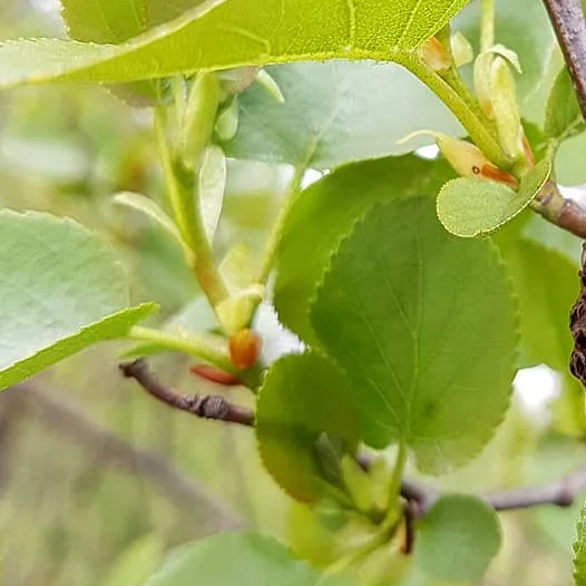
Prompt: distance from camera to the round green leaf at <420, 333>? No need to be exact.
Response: 13cm

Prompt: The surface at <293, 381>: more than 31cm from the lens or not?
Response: nope

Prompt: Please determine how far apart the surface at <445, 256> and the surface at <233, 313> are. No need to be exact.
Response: 2cm

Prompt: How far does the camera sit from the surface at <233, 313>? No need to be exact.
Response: 13cm

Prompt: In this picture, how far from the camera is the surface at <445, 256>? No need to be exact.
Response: 13cm

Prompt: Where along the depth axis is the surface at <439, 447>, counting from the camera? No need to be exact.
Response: 13cm

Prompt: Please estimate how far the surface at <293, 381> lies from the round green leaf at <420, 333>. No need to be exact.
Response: 1cm

